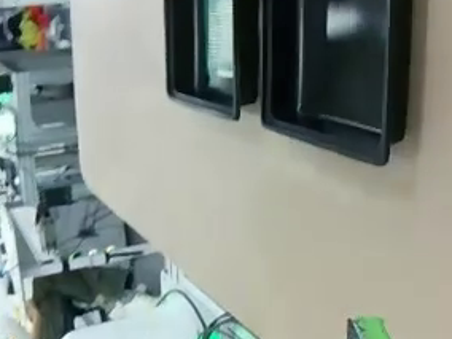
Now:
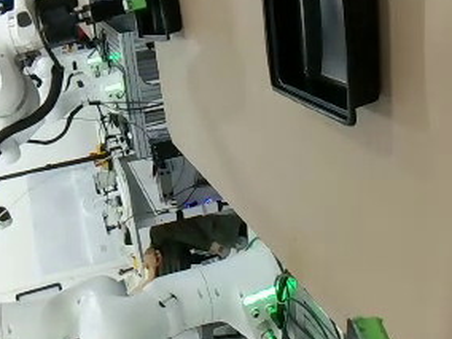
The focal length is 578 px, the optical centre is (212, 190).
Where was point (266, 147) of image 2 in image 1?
[227, 191]
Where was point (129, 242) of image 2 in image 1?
[12, 293]
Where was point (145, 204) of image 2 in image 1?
[28, 253]
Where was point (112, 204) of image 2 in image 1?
out of view
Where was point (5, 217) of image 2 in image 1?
out of view
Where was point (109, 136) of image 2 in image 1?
out of view
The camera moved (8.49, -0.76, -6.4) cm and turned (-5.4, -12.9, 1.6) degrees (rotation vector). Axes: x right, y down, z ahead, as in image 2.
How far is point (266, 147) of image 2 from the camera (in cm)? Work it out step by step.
In image 1: (227, 191)
Lens distortion: small
Without the rotation = (227, 191) rotated by (5.4, 12.9, -1.6) degrees = (360, 133)
Shift in x = 360 - 266 = 94 px
Pixels from centre = 360 - 212 = 148 px
Depth = (focal length * move right - pixels from centre * move ahead) / shift = (578 * 8.49 - 148 * (-6.4)) / 94 = (4907.22 - (-947.2)) / 94 = 5854.42 / 94 = 62.3 cm
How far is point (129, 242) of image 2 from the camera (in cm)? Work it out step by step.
In image 1: (12, 293)
Lens distortion: too large to triangulate
Depth ≈ 280.7 cm
